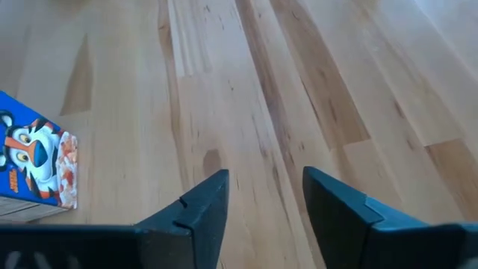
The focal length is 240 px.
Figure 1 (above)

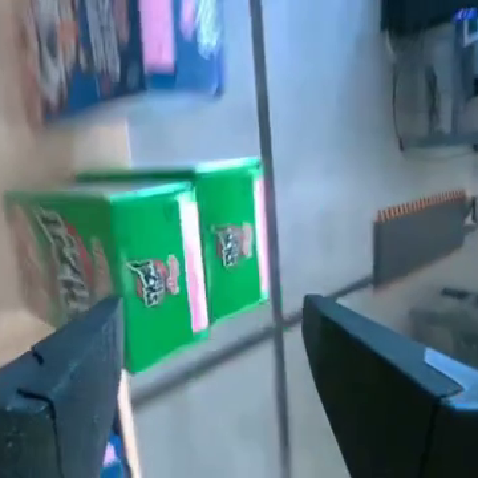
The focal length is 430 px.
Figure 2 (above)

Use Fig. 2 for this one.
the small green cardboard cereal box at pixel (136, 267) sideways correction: Left 3 cm.
